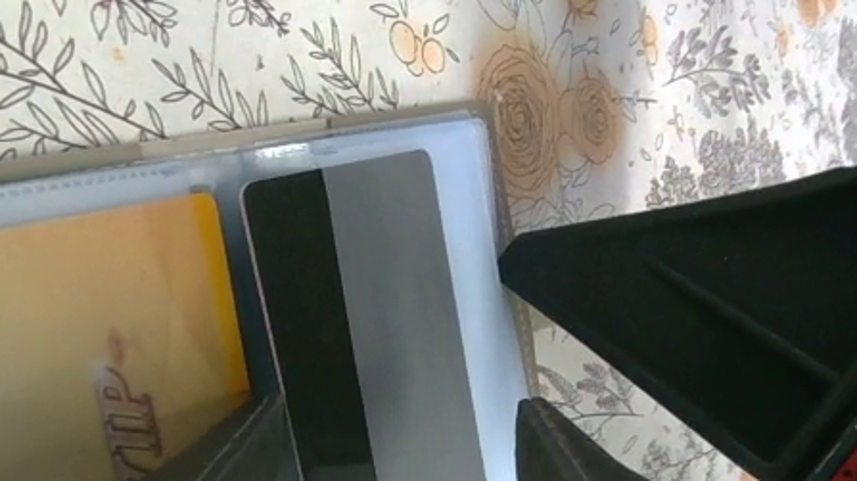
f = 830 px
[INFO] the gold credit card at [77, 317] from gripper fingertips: 5.8 cm.
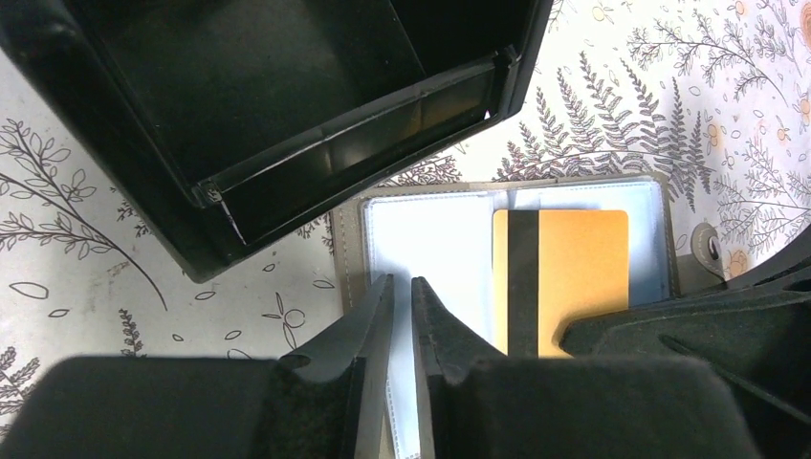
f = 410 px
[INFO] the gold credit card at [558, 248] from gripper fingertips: 6.8 cm.
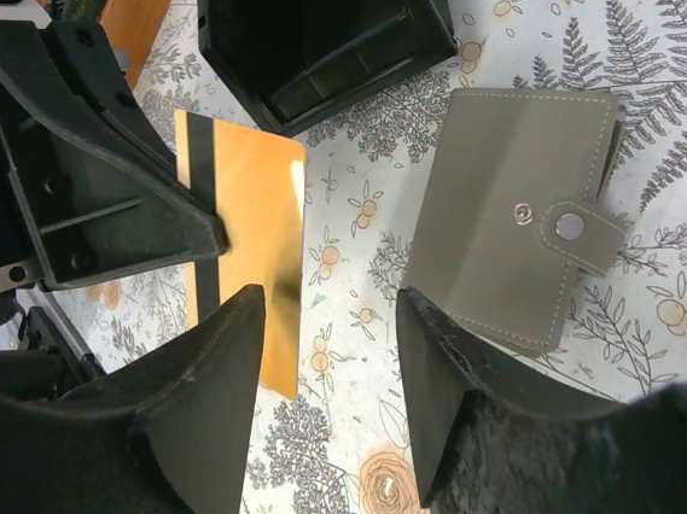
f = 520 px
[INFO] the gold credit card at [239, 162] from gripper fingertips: 4.7 cm.
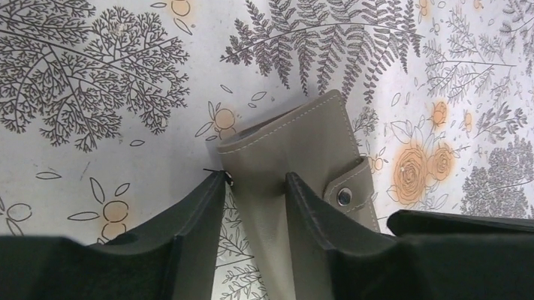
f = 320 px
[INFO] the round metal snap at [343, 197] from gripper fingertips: 5.0 cm.
